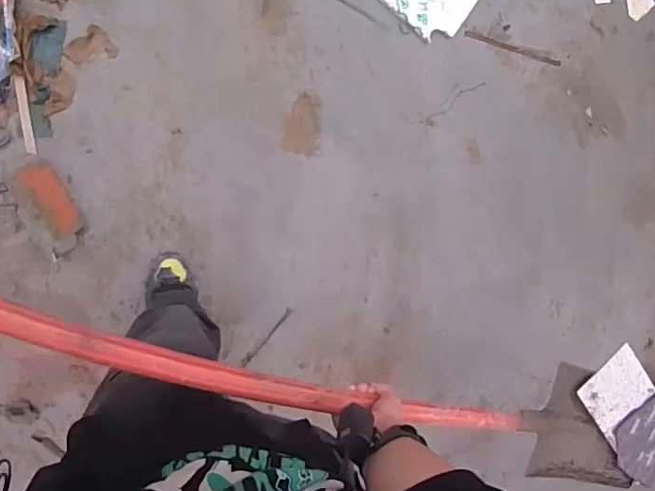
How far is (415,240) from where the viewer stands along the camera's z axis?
1.547 meters

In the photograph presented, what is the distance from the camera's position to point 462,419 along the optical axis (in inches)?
32.95

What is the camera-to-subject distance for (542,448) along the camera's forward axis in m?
1.051

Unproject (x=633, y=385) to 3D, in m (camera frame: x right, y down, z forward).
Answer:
(0.638, 0.313, 1.062)

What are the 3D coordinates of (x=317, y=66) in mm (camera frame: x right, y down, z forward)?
(-22, -471, 1474)

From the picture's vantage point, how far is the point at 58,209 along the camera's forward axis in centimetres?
115.8

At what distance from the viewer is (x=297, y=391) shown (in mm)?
627

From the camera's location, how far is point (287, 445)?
0.696 metres

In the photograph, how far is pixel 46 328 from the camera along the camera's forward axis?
0.466 metres

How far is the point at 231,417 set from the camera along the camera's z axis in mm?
689

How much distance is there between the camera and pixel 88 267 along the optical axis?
1.274 m
